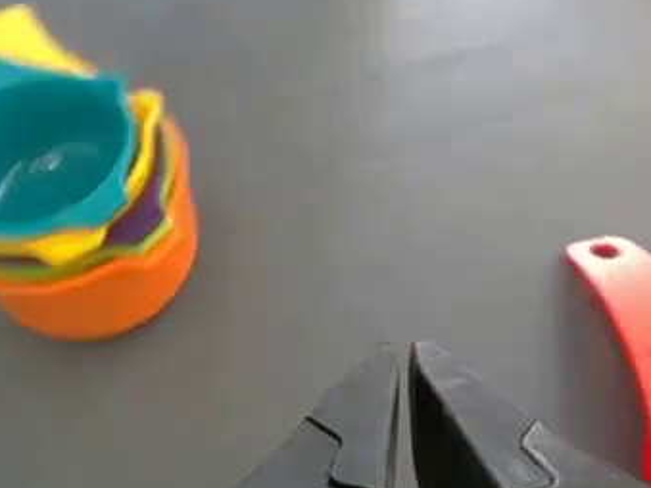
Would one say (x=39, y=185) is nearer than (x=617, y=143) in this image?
Yes

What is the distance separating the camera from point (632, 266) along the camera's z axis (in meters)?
0.235

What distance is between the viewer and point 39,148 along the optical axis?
0.226m

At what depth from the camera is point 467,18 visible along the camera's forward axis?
335 mm

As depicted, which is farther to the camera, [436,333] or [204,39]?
[204,39]

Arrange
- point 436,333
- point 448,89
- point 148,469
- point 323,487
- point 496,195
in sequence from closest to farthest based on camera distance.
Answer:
point 323,487
point 148,469
point 436,333
point 496,195
point 448,89

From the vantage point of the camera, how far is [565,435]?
210 millimetres

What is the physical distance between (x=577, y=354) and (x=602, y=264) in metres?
0.037

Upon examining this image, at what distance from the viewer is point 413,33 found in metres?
0.328

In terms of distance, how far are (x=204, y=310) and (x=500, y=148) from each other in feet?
0.489

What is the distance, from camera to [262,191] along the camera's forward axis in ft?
0.891

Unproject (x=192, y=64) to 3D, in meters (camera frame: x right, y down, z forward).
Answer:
(-0.064, -0.087, 0.315)

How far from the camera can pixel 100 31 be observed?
0.329 m

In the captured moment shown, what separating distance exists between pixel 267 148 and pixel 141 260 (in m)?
0.103

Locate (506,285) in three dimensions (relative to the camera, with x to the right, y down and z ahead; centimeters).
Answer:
(7.1, 1.6, 24.4)

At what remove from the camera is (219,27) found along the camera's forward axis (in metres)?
0.330

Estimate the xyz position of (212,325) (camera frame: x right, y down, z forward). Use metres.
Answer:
(-0.042, 0.031, 0.236)

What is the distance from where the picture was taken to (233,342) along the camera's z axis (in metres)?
0.232

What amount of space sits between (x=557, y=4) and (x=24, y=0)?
0.933ft

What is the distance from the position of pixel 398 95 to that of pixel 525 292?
11.6 centimetres

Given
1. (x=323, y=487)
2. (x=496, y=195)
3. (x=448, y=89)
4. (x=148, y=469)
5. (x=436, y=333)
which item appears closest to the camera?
(x=323, y=487)

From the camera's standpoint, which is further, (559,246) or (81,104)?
(559,246)
